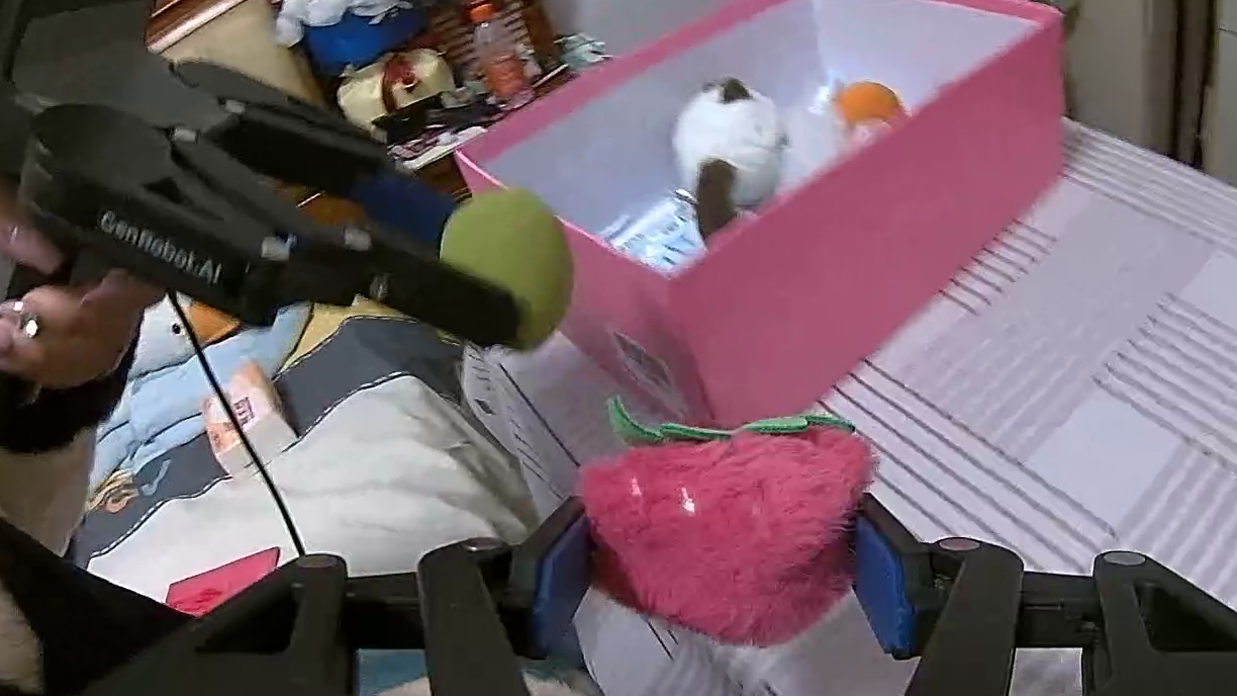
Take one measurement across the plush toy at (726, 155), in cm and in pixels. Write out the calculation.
Physical size ≈ 6.1 cm
Edges: (680, 171), (785, 135)
Size in the image = √((785 - 680)² + (171 - 135)²) = 111 px
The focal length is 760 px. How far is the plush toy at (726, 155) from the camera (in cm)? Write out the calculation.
Distance from the camera = focal length · physical size / size in the image = 760 · 6.1 / 111 = 41.8 cm
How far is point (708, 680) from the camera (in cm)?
25.8
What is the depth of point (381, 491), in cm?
67.0
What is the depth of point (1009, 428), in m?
0.30
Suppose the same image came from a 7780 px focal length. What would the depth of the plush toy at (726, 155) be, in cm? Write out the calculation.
Distance from the camera = focal length · physical size / size in the image = 7780 · 6.1 / 111 = 427.5 cm
